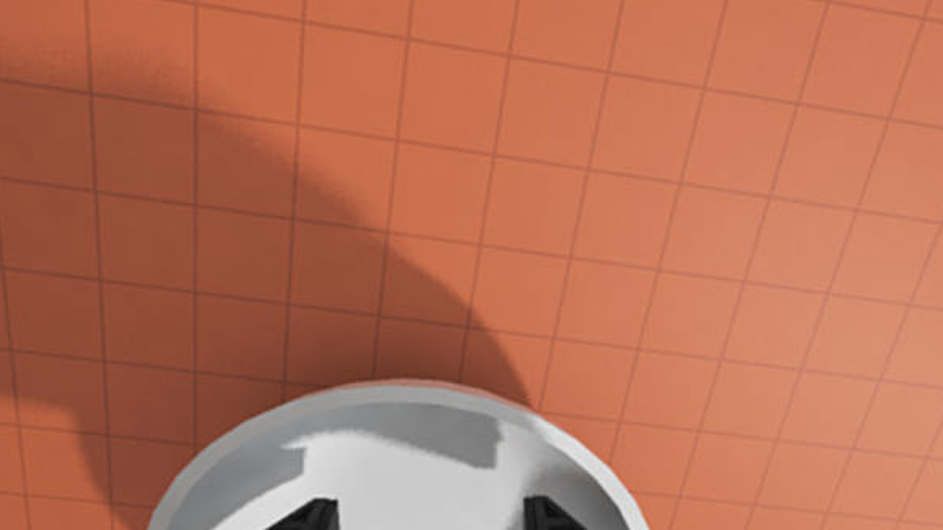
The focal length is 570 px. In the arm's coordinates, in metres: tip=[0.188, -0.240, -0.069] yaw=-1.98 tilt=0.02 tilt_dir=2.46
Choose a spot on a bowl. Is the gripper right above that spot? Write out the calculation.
Bowl: pixel (395, 493)
Where the gripper would land: (436, 475)
Offset right in the image ≈ -0.009 m
Offset up in the image ≈ -0.004 m
Image right, in the arm's axes = (cos(yaw), sin(yaw)) = (cos(-1.98), sin(-1.98)) = (-0.398, -0.917)
Image up, in the arm's axes = (-sin(yaw), cos(yaw)) = (0.917, -0.398)
Move = offset right × image right + offset up × image up = -0.009 × (-0.398, -0.917) + (-0.004) × (0.917, -0.398) = (0.000, 0.010) m
Target = tip + move = (0.188, -0.240) + (0.000, 0.010) = (0.188, -0.230) m
Length of the move = √(0.000² + 0.010²) = 0.010 m
Lined up (within 0.02 m)? 0.010 < 0.02, so yes
